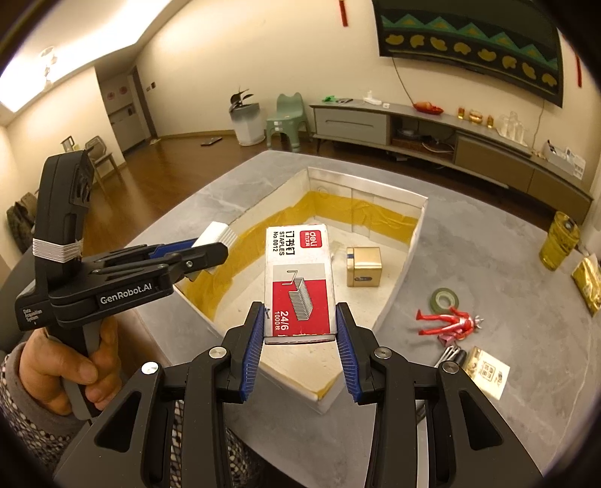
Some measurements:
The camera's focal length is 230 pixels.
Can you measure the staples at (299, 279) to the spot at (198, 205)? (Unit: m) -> 0.595 m
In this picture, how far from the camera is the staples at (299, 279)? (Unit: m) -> 0.125 m
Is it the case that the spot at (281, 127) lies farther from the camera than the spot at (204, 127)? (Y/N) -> N
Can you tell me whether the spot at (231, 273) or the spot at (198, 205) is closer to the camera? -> the spot at (231, 273)
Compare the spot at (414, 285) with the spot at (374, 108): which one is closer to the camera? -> the spot at (414, 285)
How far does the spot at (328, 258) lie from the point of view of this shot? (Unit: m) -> 0.130 m
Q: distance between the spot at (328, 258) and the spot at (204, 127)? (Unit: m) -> 3.879 m
